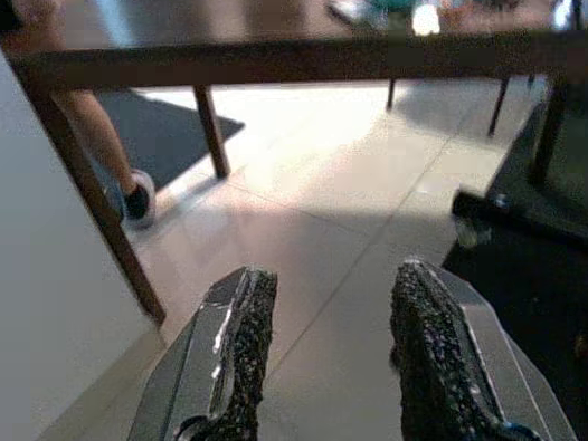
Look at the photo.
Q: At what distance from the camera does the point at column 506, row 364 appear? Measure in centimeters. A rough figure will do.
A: 7 centimeters.
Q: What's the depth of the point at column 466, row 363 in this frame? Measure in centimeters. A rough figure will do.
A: 7 centimeters.
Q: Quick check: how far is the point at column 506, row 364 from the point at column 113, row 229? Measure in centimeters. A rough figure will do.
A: 86 centimeters.
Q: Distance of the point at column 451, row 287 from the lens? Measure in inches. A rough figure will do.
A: 3 inches.
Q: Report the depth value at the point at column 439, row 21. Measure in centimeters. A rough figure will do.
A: 52 centimeters.
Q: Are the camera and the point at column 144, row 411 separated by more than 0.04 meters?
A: Yes.
